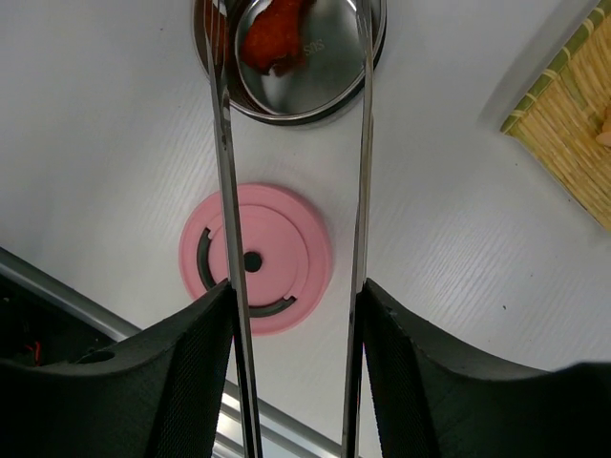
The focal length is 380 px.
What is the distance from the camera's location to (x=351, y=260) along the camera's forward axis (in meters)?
0.298

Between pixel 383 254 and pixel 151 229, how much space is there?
196 mm

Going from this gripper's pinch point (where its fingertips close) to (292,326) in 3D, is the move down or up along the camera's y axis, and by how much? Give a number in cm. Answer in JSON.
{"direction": "down", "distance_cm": 5.5}

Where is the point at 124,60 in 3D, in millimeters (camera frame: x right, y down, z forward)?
(-147, -139, 300)

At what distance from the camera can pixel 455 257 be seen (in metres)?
0.286

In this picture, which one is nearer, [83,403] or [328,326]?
[83,403]

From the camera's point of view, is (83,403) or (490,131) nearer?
(83,403)

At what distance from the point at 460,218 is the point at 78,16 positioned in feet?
1.128

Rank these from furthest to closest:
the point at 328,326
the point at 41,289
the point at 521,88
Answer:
the point at 41,289 → the point at 328,326 → the point at 521,88

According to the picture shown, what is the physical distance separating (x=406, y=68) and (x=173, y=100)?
0.182m

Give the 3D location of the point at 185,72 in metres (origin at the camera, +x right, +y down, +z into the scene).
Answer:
(-0.095, -0.126, 0.294)

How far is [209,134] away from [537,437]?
0.968 ft

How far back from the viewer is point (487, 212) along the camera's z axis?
27.7 cm

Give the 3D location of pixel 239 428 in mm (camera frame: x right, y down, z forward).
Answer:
(-60, 178, 336)

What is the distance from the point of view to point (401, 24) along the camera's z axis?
266mm

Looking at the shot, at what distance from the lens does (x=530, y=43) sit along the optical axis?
0.839ft

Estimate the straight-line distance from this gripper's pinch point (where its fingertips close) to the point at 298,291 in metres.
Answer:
0.143

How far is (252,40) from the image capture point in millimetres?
256

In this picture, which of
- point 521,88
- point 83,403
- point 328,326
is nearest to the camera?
point 83,403

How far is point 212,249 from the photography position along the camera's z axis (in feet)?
0.974

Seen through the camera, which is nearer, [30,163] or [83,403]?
[83,403]

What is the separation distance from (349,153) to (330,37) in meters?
0.084

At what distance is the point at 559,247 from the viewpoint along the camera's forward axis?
274 mm

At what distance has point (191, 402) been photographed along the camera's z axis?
3.34 inches

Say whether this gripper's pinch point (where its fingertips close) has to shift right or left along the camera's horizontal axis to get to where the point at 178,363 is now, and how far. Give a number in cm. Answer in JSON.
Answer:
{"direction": "left", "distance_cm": 2.2}

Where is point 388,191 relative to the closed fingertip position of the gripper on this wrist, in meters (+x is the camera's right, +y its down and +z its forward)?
(0.067, -0.051, 0.137)

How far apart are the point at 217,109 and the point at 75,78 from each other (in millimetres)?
130
